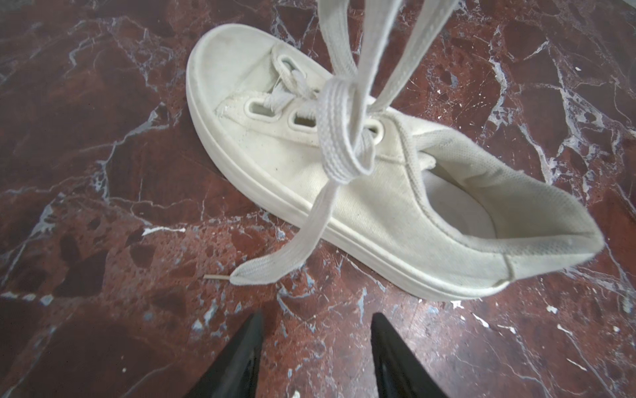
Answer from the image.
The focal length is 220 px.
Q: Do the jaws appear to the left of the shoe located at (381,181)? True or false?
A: True.
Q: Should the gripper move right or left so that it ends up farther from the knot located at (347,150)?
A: Left.
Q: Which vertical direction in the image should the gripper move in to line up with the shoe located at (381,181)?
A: Up.
